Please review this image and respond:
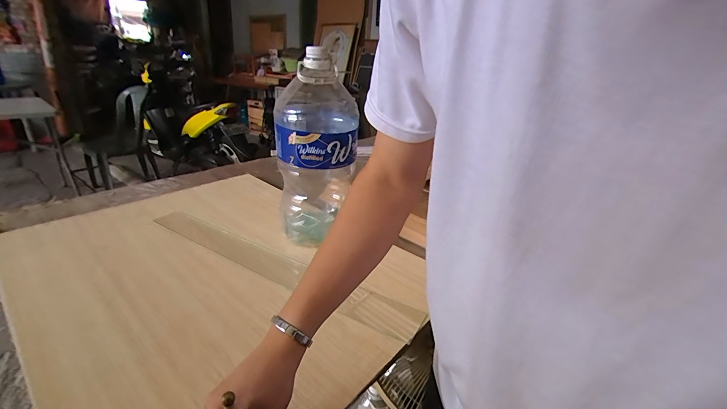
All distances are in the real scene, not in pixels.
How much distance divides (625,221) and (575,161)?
0.04 metres

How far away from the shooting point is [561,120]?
172 mm

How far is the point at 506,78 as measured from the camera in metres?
0.20

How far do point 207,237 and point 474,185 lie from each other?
26.90 inches

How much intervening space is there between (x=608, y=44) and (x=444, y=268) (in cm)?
20.6

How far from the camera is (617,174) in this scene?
15.9cm

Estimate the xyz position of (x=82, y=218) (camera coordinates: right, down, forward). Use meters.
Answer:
(-0.649, 0.032, 0.774)

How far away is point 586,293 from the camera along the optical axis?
183 mm

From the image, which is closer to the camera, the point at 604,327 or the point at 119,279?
the point at 604,327

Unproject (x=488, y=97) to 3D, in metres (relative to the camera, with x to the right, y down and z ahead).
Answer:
(0.080, -0.069, 0.216)

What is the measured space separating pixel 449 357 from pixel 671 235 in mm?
242

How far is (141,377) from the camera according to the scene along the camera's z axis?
0.45 meters

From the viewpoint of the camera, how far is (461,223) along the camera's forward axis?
0.887ft

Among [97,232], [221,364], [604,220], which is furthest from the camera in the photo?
[97,232]

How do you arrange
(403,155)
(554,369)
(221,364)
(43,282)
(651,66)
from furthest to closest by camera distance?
(43,282), (221,364), (403,155), (554,369), (651,66)

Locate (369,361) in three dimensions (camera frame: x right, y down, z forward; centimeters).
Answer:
(0.8, 22.6, 48.2)

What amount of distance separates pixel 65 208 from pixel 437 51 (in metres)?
1.03

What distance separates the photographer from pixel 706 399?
15.3 centimetres

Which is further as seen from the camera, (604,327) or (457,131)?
(457,131)

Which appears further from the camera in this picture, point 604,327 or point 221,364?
point 221,364

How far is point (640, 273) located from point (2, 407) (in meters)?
1.78

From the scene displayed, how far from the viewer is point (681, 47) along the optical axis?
0.425 ft

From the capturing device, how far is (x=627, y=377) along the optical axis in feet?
0.58
